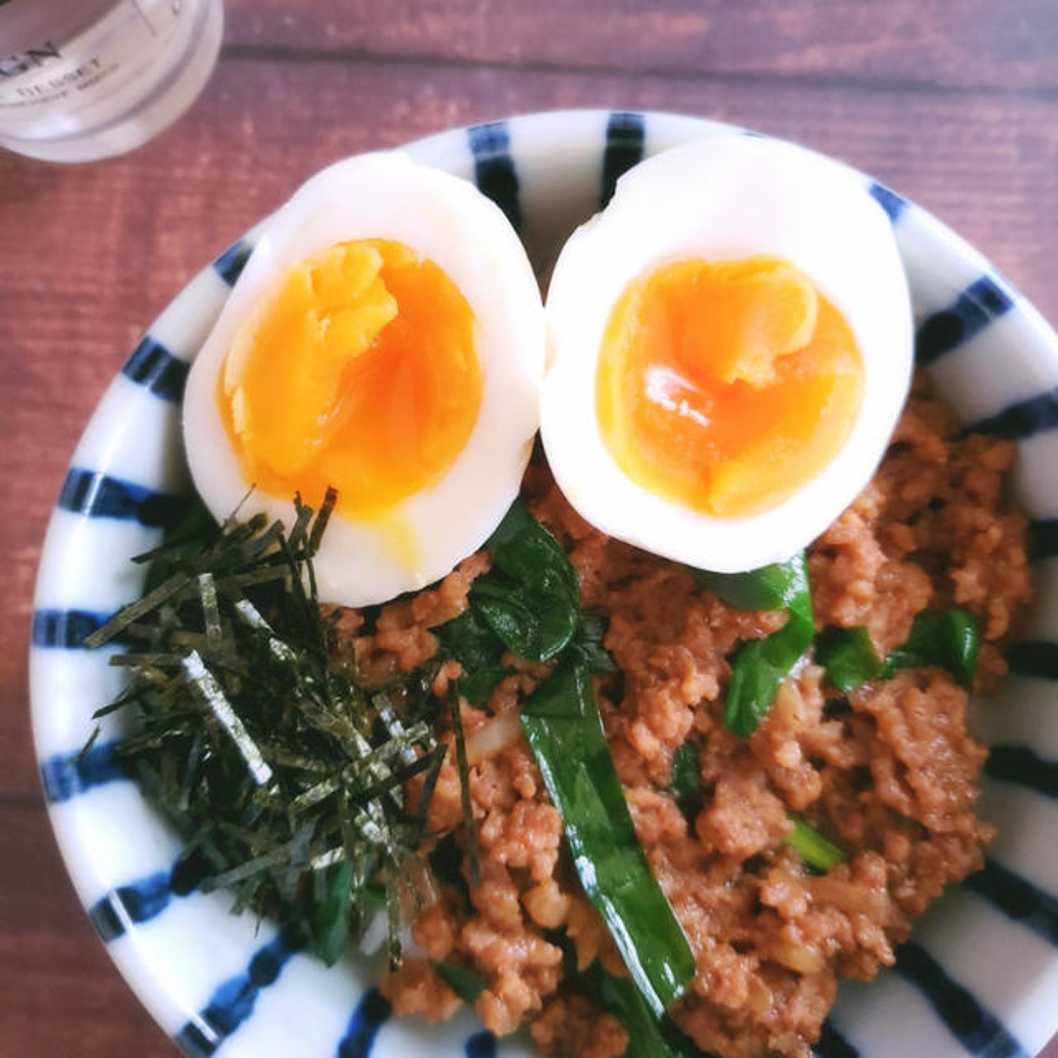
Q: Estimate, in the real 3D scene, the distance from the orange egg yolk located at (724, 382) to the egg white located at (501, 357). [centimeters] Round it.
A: Around 3 cm.
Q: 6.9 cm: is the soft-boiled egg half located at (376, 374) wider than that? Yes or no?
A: No
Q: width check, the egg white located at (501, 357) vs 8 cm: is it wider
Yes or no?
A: No
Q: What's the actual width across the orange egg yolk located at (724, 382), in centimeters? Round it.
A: Maybe 3 cm.
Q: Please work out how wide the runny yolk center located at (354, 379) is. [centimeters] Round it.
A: Just about 3 cm.
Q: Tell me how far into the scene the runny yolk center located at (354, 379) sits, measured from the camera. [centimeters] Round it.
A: 21 cm.
